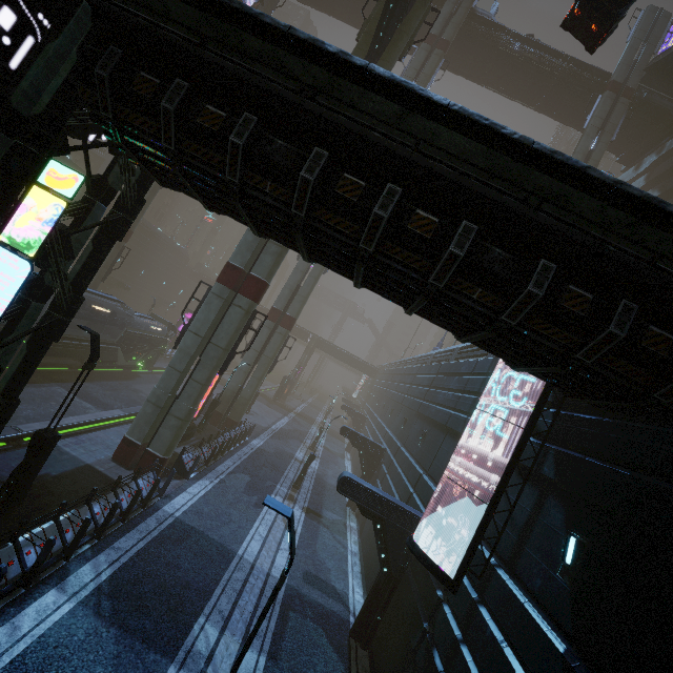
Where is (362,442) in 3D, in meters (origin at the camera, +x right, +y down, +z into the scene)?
(1.87, 7.67, 24.44)

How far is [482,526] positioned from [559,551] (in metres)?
1.98

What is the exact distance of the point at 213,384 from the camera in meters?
21.6

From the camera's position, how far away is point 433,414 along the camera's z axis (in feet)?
59.8

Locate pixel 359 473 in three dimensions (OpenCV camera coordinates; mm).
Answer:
(2060, 12502, 30656)

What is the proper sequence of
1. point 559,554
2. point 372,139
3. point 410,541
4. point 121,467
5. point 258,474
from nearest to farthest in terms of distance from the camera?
point 372,139 → point 559,554 → point 410,541 → point 121,467 → point 258,474

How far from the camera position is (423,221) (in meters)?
5.43

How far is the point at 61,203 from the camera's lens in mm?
6078

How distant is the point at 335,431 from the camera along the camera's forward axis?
51406 mm

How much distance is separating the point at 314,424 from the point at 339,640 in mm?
36693

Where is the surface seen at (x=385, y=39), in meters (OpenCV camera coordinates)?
(2.33, -14.18, 16.06)

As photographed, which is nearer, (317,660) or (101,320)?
(317,660)

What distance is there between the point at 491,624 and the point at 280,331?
70.1 feet

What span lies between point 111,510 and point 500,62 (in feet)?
145

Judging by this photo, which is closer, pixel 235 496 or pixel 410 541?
pixel 410 541

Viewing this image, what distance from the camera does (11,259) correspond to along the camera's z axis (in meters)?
5.98

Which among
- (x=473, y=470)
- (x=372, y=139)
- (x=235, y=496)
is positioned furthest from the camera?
(x=235, y=496)

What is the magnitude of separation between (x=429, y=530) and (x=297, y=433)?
2757 centimetres

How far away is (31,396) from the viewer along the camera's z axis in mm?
18500

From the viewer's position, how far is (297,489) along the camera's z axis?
22219 mm

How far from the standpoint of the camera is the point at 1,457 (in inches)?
459

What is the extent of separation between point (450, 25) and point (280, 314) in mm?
28742

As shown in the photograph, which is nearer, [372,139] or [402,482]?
[372,139]
